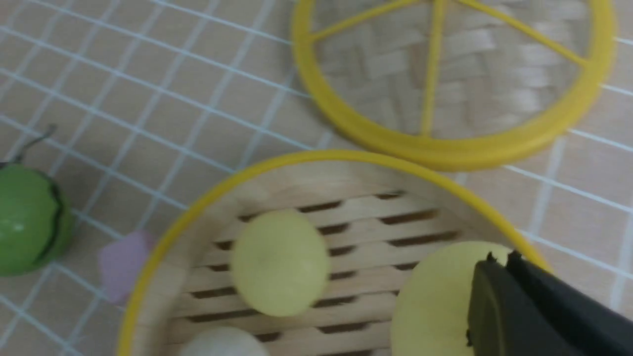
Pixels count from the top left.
> Please state where the yellow bun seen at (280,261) is relative to the camera as three numbers (x, y, z) in centimetres, using axes x right, y down, z forward.
[-2.3, 3.8, 22.8]
